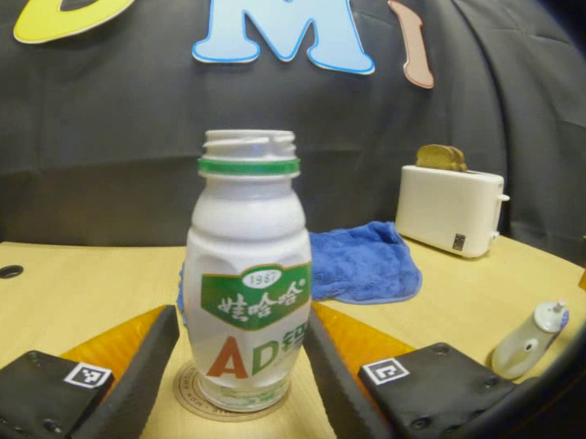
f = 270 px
Question: Depth estimate for the point at (157, 193), please.
[A] 26.2 cm
[B] 51.4 cm
[C] 36.7 cm
Answer: [C] 36.7 cm

Question: Distance from camera: which is greater, the point at (143, 40) or the point at (392, 96)?
[A] the point at (143, 40)
[B] the point at (392, 96)
Answer: [B] the point at (392, 96)

Question: Looking at this photo, what's the depth of the point at (386, 165)?
[A] 23.6 cm
[B] 51.3 cm
[C] 111.6 cm
Answer: [B] 51.3 cm

Question: Tell me the distance from the viewpoint to the point at (429, 112).
[A] 31.5 cm
[B] 54.0 cm
Answer: [B] 54.0 cm

Question: What is the distance between the point at (386, 165) and the point at (376, 260), measured point to point?
[A] 112.7 cm
[B] 25.6 cm
[C] 236.7 cm
[D] 53.7 cm
Answer: [B] 25.6 cm

